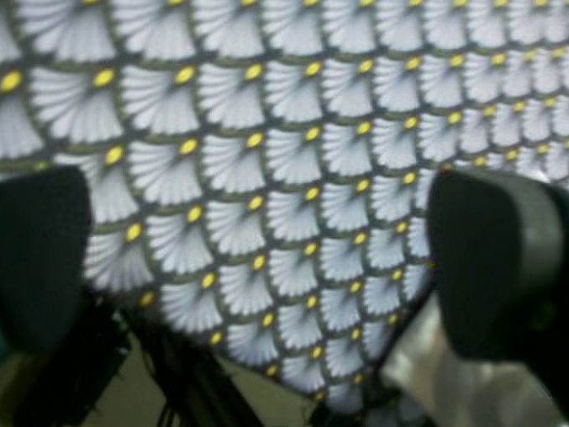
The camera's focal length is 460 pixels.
Going by depth from the camera, is the T-shirt at (473, 402) the nearer one relative to the spot at (554, 259)? True or false? false
How far does the spot at (266, 66) sit from the T-shirt at (473, 402)? about 19.6 cm
Is it the spot at (455, 92) or the spot at (522, 327) that's farther from the camera? the spot at (455, 92)
Depth check: is the spot at (202, 200) in front of the spot at (508, 15) from the camera's point of view? True or false? true
How much further away from here is the spot at (293, 387) than the spot at (266, 66)? about 4.7 cm
how far the spot at (202, 200) from the spot at (522, 327) about 13.6 cm
